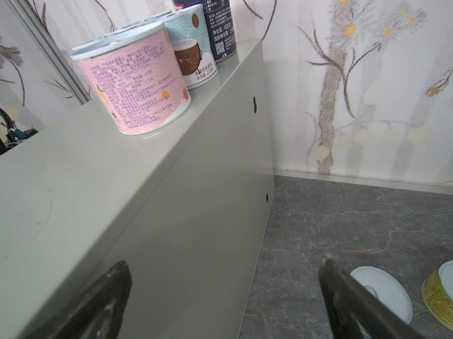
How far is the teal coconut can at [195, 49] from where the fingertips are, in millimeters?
189mm
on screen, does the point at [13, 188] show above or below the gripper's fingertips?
above
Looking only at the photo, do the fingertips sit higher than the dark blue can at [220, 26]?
no
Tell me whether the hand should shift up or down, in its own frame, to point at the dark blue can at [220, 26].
up
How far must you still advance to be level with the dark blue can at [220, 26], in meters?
0.224m
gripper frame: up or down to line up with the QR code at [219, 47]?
up
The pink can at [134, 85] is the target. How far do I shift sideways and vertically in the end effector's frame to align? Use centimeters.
6.4cm to the left; 7.2cm up
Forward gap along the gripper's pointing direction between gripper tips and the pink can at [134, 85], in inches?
3.5in
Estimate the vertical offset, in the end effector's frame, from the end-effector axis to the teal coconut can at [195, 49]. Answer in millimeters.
96mm up
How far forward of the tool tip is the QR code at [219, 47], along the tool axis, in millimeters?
225mm
